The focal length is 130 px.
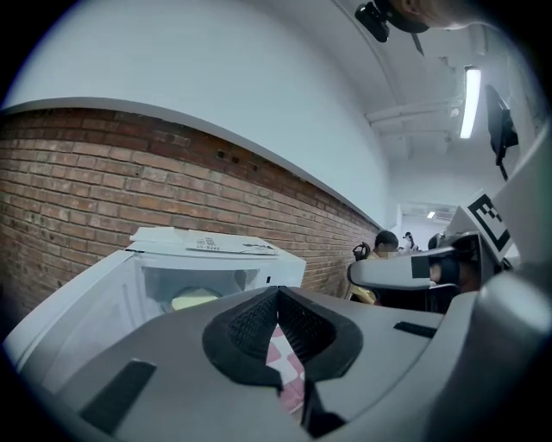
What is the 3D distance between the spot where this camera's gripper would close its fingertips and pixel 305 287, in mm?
1117

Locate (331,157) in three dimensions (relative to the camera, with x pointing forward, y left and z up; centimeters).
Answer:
(85.3, -40.3, 47.3)

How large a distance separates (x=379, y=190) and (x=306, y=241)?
1731 millimetres

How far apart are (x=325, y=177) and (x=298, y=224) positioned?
0.379 meters

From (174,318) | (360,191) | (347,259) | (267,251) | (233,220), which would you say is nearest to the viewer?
(174,318)

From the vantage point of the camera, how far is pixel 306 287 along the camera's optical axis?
107.8 centimetres

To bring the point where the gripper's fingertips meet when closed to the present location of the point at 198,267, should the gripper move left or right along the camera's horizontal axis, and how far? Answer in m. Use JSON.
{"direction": "left", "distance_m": 0.172}

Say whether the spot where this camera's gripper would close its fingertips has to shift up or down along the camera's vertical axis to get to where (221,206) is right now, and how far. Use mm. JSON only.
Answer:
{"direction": "up", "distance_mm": 128}

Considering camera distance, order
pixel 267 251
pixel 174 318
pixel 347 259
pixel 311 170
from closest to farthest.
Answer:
pixel 174 318, pixel 267 251, pixel 311 170, pixel 347 259

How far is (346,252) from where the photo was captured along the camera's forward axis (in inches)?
58.31

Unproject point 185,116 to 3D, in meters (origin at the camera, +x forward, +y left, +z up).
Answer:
(0.347, 0.341, 0.398)

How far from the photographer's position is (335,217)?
1.219 m

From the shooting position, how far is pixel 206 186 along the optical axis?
547 millimetres

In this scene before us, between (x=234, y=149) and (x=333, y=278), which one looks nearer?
(x=234, y=149)

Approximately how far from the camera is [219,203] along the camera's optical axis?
59.0cm

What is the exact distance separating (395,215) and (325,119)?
266.4 centimetres

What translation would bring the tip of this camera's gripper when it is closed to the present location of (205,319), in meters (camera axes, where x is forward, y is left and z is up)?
(-0.054, 0.046, 0.000)

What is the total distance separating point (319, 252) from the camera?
112.0 centimetres

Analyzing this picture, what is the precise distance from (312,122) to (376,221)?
1.838 m

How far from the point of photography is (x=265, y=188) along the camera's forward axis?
2.385ft

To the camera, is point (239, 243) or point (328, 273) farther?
point (328, 273)

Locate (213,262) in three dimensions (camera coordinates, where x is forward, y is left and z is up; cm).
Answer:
(26.1, 13.7, -8.8)

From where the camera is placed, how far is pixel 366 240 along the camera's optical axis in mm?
1963

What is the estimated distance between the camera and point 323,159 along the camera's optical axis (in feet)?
2.630

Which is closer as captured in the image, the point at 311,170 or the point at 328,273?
the point at 311,170

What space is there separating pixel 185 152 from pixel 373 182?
2.052 meters

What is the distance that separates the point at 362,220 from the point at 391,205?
4.446 ft
